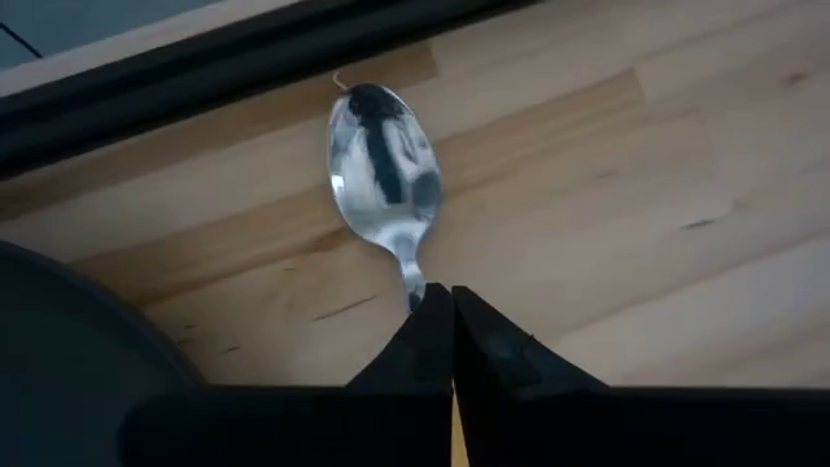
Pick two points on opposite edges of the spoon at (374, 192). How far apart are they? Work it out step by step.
Real size: about 3.7 cm
Edge pixels: (332, 192), (441, 192)
Size in pixels = 441 - 332 = 109 px
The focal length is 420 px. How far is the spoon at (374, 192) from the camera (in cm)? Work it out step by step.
Depth = focal length * real size / size in pixels = 420 * 3.7 / 109 = 14.3 cm
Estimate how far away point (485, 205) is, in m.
0.151
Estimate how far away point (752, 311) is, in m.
0.153
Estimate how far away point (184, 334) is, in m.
0.148
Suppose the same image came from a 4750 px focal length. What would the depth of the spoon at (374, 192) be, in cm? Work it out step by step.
Depth = focal length * real size / size in pixels = 4750 * 3.7 / 109 = 161.2 cm
